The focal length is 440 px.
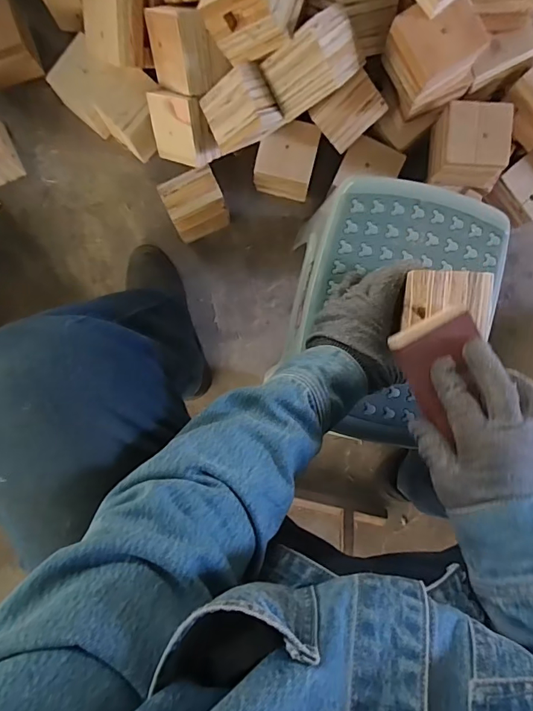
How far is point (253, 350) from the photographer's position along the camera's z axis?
2.764 ft

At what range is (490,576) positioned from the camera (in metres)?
0.345

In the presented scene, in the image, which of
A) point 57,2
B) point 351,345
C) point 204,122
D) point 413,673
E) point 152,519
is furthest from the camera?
point 57,2

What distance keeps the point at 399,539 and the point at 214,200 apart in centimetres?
70.6

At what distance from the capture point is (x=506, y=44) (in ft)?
2.233

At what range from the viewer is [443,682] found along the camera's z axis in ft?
0.813

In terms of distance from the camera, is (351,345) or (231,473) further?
(351,345)

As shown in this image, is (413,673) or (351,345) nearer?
(413,673)

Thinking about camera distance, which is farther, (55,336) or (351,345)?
(351,345)

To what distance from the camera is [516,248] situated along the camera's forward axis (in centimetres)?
85.9

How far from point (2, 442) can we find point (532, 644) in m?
0.414

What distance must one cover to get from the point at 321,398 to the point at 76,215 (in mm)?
705

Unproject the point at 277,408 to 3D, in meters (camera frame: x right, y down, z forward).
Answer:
(0.010, 0.048, 0.386)

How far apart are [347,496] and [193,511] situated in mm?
602

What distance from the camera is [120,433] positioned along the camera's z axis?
337mm

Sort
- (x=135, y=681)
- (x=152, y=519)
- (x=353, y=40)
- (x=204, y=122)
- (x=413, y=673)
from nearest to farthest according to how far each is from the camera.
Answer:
(x=135, y=681)
(x=413, y=673)
(x=152, y=519)
(x=353, y=40)
(x=204, y=122)

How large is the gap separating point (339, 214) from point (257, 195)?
37.1 cm

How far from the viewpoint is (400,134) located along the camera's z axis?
2.511ft

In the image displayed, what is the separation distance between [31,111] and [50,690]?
100.0cm

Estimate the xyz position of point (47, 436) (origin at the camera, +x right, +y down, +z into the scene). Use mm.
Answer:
(-155, 59, 307)

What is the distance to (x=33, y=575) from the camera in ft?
0.798

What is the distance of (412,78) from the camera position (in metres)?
0.641

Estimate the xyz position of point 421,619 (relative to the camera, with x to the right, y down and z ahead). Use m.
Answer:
(0.094, 0.161, 0.254)
